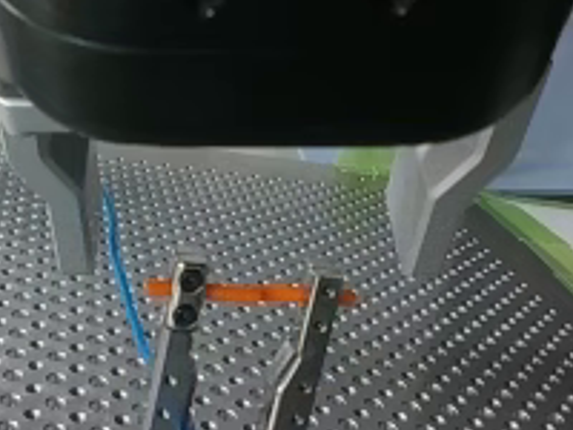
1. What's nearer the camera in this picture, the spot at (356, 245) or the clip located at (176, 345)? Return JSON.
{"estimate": "clip located at (176, 345)"}
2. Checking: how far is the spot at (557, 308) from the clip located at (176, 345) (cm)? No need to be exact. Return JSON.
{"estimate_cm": 51}
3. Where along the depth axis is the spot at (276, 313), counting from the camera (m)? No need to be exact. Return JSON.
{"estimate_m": 0.52}
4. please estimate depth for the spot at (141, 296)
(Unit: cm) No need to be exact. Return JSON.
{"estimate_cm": 50}
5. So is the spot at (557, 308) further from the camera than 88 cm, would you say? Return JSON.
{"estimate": false}
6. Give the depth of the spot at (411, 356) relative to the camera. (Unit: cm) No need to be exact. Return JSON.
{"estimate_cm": 50}
